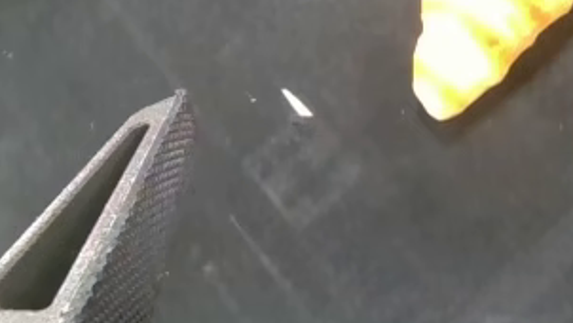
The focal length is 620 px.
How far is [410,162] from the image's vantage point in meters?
0.299

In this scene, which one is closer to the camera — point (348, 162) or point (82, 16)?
point (348, 162)

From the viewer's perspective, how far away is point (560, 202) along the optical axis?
0.269 metres

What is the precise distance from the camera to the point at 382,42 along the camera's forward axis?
1.045 ft

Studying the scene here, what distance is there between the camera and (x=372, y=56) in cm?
31.9

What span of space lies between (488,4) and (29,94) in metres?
0.272

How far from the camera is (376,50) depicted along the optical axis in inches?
12.53

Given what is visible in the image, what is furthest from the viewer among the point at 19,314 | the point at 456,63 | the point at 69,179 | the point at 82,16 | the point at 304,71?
the point at 82,16

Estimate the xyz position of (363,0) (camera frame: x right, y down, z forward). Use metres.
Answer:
(0.042, -0.086, 0.327)

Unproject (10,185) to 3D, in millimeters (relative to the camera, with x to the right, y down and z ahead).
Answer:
(-156, 13, 377)

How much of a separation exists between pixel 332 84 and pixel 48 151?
0.560ft

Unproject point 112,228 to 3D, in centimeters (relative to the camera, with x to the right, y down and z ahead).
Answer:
(-2.8, 1.1, 10.6)

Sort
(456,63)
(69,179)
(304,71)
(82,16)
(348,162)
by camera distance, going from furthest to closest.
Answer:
(82,16), (69,179), (304,71), (348,162), (456,63)

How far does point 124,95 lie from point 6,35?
98 millimetres

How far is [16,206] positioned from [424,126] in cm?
23.5

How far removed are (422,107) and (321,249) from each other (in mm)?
86

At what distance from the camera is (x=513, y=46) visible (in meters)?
0.271

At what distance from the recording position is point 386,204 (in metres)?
0.298

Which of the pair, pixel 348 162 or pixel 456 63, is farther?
pixel 348 162

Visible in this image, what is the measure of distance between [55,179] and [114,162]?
10.41 inches

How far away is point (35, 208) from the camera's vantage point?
0.368 m

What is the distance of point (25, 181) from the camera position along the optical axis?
1.228ft

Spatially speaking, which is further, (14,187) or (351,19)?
(14,187)
